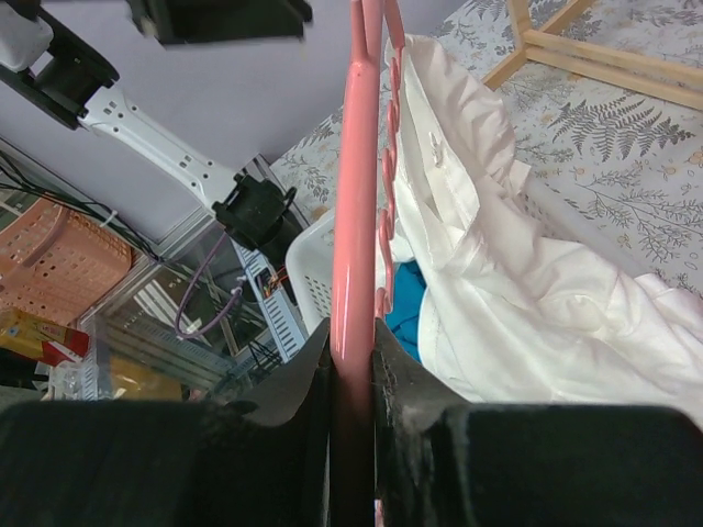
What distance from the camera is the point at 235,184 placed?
0.551m

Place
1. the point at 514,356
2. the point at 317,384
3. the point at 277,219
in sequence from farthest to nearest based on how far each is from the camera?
the point at 277,219 > the point at 514,356 > the point at 317,384

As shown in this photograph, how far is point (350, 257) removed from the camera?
0.379 ft

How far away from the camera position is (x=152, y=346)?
1.058 meters

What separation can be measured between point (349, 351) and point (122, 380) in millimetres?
890

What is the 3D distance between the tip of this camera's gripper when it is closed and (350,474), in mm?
60

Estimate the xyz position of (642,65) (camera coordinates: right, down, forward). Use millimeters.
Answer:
(334, -237, 495)

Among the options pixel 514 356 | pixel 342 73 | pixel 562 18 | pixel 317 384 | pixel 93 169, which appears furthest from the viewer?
pixel 342 73

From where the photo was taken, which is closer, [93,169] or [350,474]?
[350,474]

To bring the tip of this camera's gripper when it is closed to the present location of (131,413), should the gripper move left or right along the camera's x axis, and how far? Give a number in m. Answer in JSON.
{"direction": "left", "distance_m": 0.017}

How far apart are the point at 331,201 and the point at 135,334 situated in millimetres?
626

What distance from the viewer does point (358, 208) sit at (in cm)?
12.1

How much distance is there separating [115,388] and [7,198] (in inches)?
17.17

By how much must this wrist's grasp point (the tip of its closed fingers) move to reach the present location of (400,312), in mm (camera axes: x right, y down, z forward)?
(45, 24, 273)

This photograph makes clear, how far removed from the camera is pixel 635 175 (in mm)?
473

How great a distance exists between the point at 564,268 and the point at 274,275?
440mm

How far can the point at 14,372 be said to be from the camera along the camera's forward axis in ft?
6.898

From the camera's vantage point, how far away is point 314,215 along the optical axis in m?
0.701

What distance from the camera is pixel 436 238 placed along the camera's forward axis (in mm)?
368

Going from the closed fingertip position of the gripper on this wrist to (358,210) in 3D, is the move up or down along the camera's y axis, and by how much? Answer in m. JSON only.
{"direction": "up", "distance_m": 0.035}

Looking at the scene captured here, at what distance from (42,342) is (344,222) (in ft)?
2.746

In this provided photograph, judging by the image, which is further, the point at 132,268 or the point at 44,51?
the point at 132,268

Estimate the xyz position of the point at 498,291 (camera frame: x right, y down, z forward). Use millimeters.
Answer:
(110, 18, 332)

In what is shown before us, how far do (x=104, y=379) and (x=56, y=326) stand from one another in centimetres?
13.2

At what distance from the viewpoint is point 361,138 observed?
0.131 metres

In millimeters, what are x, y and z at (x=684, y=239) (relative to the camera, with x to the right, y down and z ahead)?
(322, -28, 415)

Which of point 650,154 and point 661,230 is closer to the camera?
point 661,230
